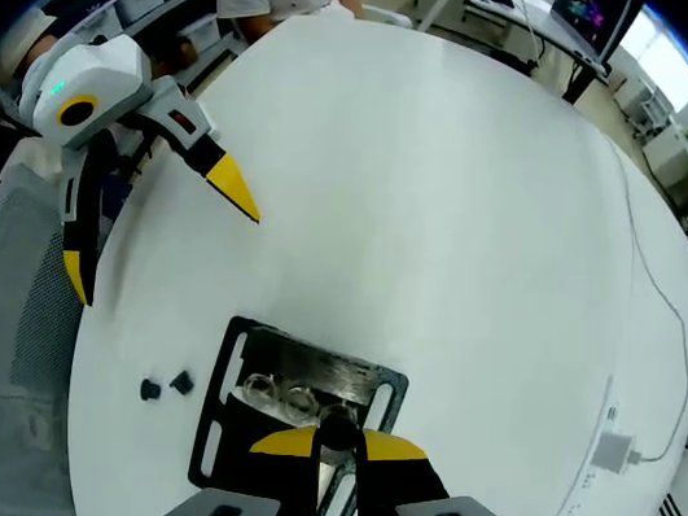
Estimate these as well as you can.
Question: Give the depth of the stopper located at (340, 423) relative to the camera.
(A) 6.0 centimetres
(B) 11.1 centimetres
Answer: (B)

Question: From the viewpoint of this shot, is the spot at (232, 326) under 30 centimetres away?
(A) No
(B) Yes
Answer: (B)

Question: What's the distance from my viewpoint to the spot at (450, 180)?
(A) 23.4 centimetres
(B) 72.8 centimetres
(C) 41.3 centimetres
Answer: (A)

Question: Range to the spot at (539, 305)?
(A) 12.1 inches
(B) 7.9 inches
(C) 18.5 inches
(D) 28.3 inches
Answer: (B)

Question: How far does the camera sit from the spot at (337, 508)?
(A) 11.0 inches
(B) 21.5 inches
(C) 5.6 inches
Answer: (C)

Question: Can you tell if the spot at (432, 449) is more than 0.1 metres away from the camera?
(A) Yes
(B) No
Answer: (A)

